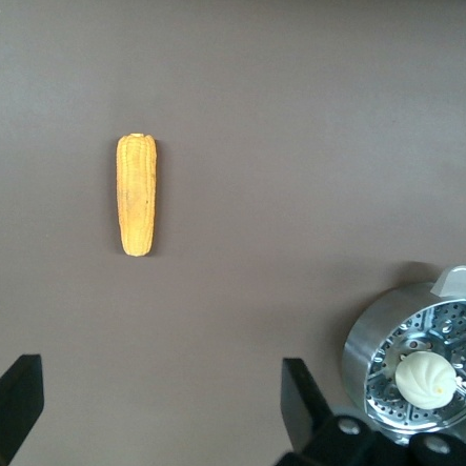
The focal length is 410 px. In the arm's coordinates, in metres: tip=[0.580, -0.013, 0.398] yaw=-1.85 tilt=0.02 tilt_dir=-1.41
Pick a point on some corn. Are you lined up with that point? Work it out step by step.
Corn: pixel (135, 153)
Going straight down, the gripper lands at: (177, 230)
Gap right in the image ≈ -0.051 m
Gap up in the image ≈ 0.104 m
Image right, in the arm's axes = (cos(yaw), sin(yaw)) = (cos(-1.85), sin(-1.85)) = (-0.276, -0.961)
Image up, in the arm's axes = (-sin(yaw), cos(yaw)) = (0.961, -0.276)
Move = gap right · image right + gap up · image up = -0.051 · (-0.276, -0.961) + 0.104 · (0.961, -0.276) = (0.114, 0.020) m
Target = tip + move = (0.580, -0.013) + (0.114, 0.020) = (0.694, 0.007) m
Length of the move = √(0.114² + 0.020²) = 0.116 m
Lined up (within 0.02 m)? 0.116 ≥ 0.02, so no
